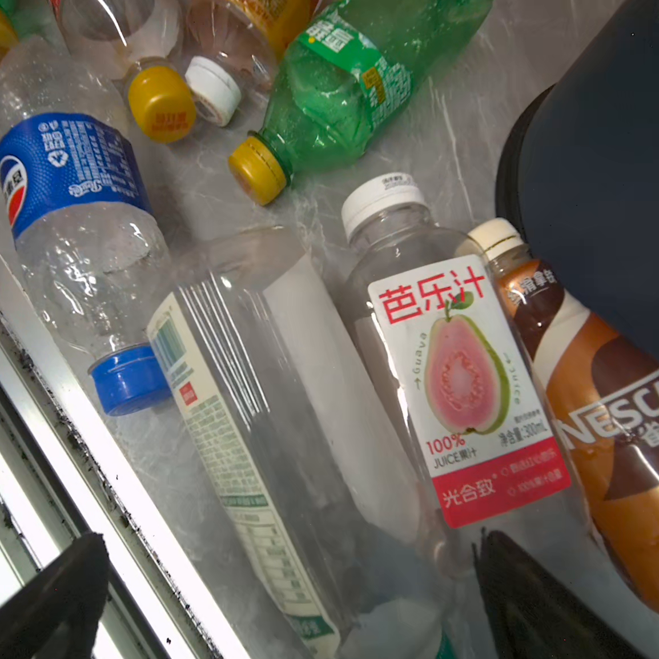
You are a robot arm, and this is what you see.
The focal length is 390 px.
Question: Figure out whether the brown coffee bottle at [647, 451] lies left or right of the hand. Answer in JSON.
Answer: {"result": "right"}

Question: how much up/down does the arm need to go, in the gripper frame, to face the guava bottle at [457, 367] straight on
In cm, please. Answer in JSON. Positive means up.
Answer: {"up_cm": 0.8}

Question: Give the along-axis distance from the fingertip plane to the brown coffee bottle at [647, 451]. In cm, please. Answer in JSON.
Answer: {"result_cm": 4.2}

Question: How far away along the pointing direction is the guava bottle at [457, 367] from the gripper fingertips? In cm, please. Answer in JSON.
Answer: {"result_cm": 6.6}

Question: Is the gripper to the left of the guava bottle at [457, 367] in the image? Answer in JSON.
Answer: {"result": true}

